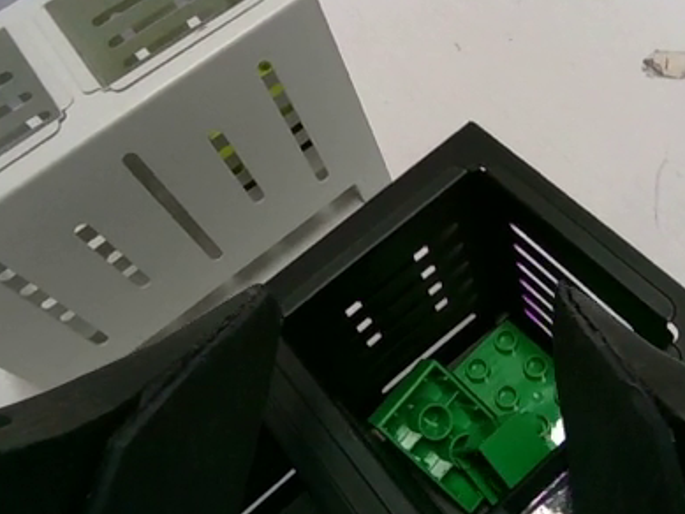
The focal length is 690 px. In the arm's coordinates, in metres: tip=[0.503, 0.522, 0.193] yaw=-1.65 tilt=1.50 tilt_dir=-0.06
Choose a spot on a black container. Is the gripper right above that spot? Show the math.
Black container: pixel (467, 243)
Spot straight below the gripper: (477, 463)
Offset right in the image ≈ 0.005 m
Offset up in the image ≈ 0.056 m
Image right, in the arm's axes = (cos(yaw), sin(yaw)) = (cos(-1.65), sin(-1.65)) = (-0.079, -0.997)
Image up, in the arm's axes = (-sin(yaw), cos(yaw)) = (0.997, -0.079)
Move = offset right × image right + offset up × image up = 0.005 × (-0.079, -0.997) + 0.056 × (0.997, -0.079) = (0.055, -0.009) m
Goal = tip + move = (0.503, 0.522) + (0.055, -0.009) = (0.558, 0.513) m
Distance to move = √(0.055² + (-0.009)²) = 0.056 m
Lined up (within 0.02 m)? 0.056 ≥ 0.02, so no
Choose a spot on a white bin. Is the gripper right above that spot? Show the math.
White bin: pixel (95, 155)
Spot straight below the gripper: (477, 463)
Offset right in the image ≈ -0.129 m
Offset up in the image ≈ 0.092 m
Image right, in the arm's axes = (cos(yaw), sin(yaw)) = (cos(-1.65), sin(-1.65)) = (-0.079, -0.997)
Image up, in the arm's axes = (-sin(yaw), cos(yaw)) = (0.997, -0.079)
Move = offset right × image right + offset up × image up = -0.129 × (-0.079, -0.997) + 0.092 × (0.997, -0.079) = (0.102, 0.121) m
Goal = tip + move = (0.503, 0.522) + (0.102, 0.121) = (0.605, 0.643) m
Distance to move = √(0.102² + 0.121²) = 0.158 m
Lined up (within 0.02 m)? 0.158 ≥ 0.02, so no
